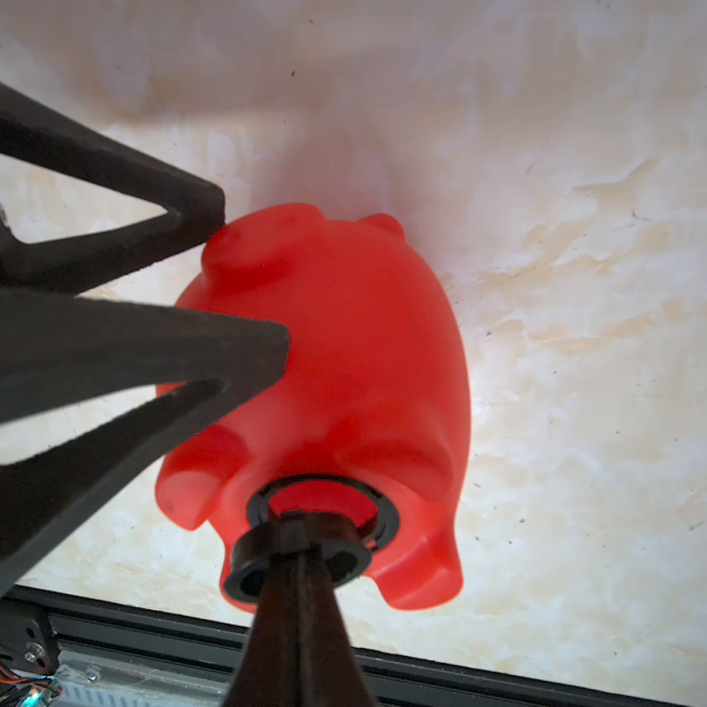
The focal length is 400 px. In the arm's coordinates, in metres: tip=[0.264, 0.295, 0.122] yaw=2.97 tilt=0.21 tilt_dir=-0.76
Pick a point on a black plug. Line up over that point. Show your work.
Black plug: at (249, 560)
Where the gripper would land: (340, 367)
Offset right in the image ~ -0.010 m
Offset up in the image ~ 0.009 m, ignoring height (the point only appears below the landing spot because of the viewpoint)
Image right, in the arm's axes = (cos(yaw), sin(yaw)) = (cos(2.97), sin(2.97)) = (-0.985, 0.171)
Image up, in the arm's axes = (-sin(yaw), cos(yaw)) = (-0.171, -0.985)
Move = offset right * image right + offset up * image up = -0.010 * (-0.985, 0.171) + 0.009 * (-0.171, -0.985) = (0.008, -0.011) m
Target = tip + move = (0.264, 0.295) + (0.008, -0.011) = (0.272, 0.284) m
Length of the move = sqrt(0.008**2 + (-0.011)**2) = 0.014 m
Lined up to begin with (within 0.02 m)? 0.014 < 0.02, so yes
